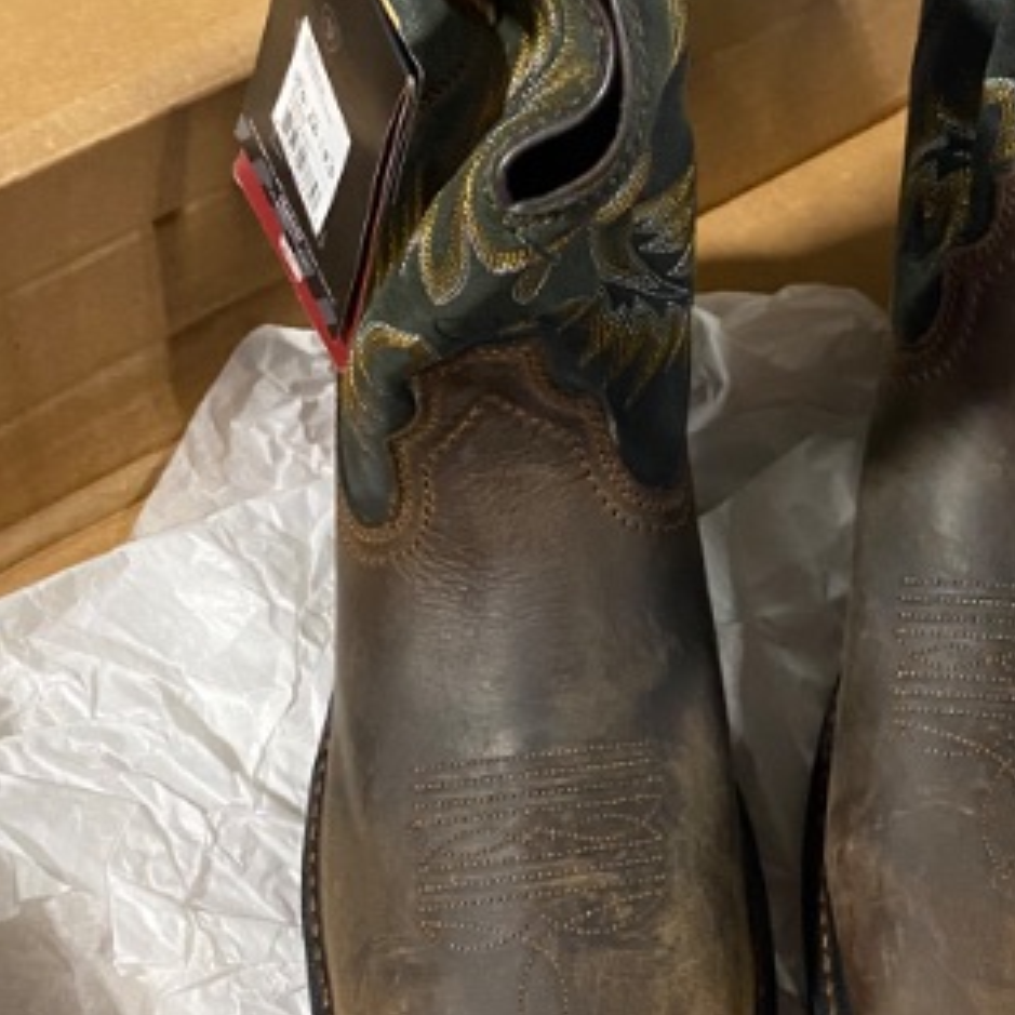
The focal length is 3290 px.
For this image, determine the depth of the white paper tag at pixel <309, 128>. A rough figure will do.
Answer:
roughly 77 centimetres
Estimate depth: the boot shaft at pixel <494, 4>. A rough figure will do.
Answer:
roughly 73 centimetres
